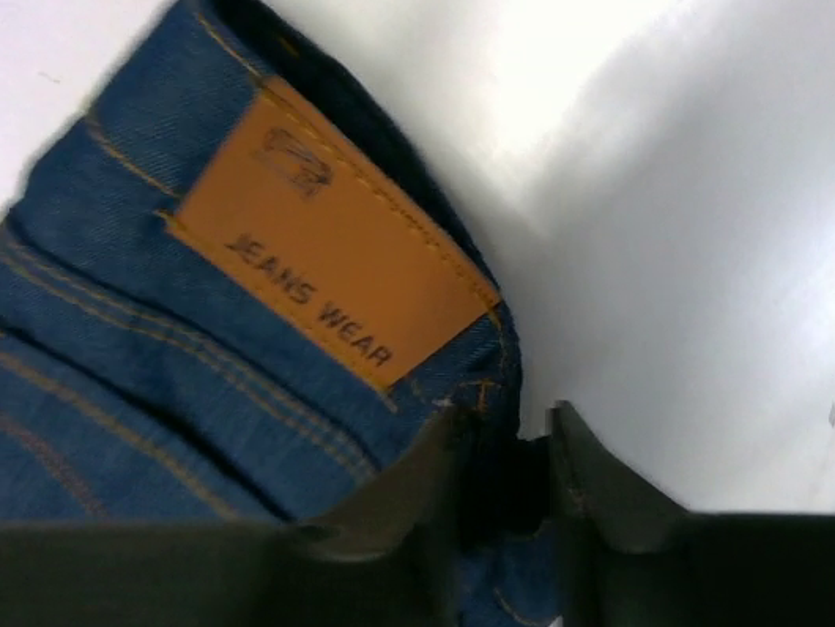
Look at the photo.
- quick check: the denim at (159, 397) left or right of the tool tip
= left
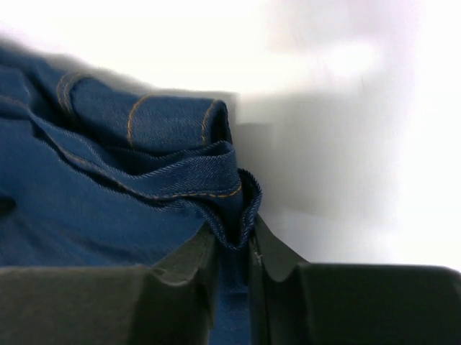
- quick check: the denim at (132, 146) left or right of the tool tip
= left
